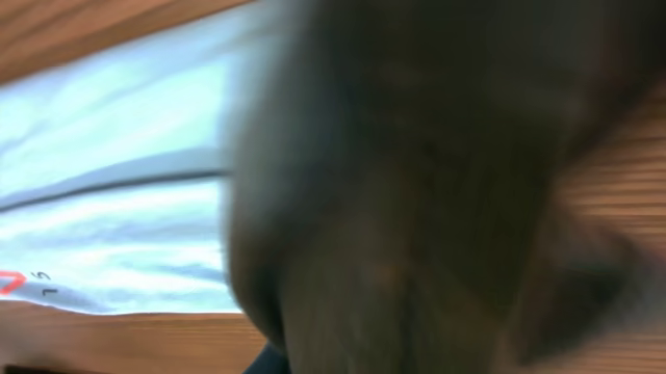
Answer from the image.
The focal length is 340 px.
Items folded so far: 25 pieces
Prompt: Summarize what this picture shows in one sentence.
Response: A blurry dark brown shape close to the camera blocks much of the view of a pale, cloth-like item with a dark crease and a small red mark, lying on a wood-grained surface.

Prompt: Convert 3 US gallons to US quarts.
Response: Three US gallons equal 12 US quarts.

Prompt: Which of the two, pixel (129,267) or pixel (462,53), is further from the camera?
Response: Pixel (129,267) is more distant.

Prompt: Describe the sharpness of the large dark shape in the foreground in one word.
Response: Blurry

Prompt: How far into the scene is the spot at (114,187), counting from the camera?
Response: Approximately 7.4 in.

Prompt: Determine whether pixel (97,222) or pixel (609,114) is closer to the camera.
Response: It's pixel (609,114).

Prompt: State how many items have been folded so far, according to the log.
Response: 25 pieces

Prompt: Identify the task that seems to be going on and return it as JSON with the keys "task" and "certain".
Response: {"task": "handling or folding a white cloth-like item on a wooden surface", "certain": false}

